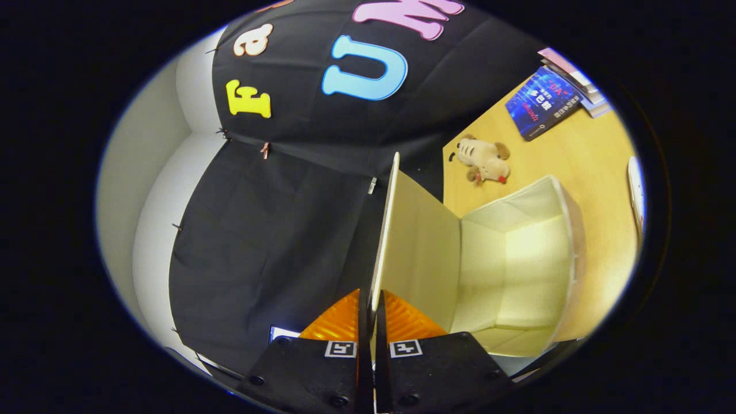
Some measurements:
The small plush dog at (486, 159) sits 448mm from the camera.
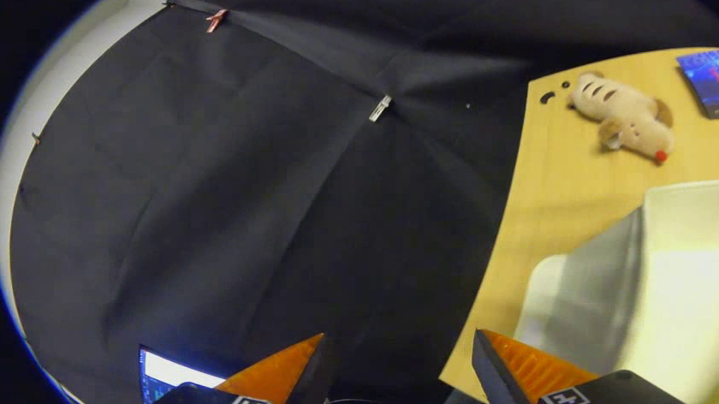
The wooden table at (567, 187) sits 388mm from the camera.
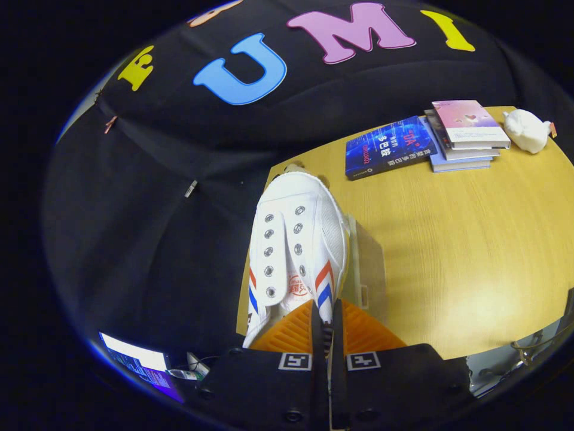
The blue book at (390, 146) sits 456mm from the camera.
